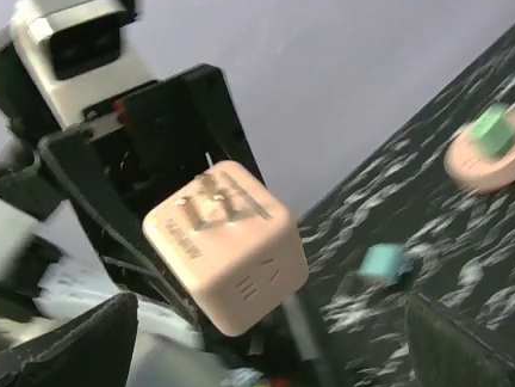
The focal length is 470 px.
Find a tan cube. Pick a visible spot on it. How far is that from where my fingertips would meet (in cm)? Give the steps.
Where the fingertips would meet: at (269, 303), depth ≈ 14.9 cm
Tan cube: at (227, 246), depth ≈ 20.3 cm
Ahead = object depth − fingertip depth = 20.3 − 14.9 = 5.4 cm
Right of the fingertips ≈ -1.9 cm
Down from the fingertips ≈ -1.8 cm
Straight-line distance = √(ahead² + right² + down²) = √(5.4² + (-1.9)² + (-1.8)²) = 6.0 cm
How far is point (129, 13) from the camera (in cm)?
23.2
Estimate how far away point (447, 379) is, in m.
0.112
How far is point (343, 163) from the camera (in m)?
0.810
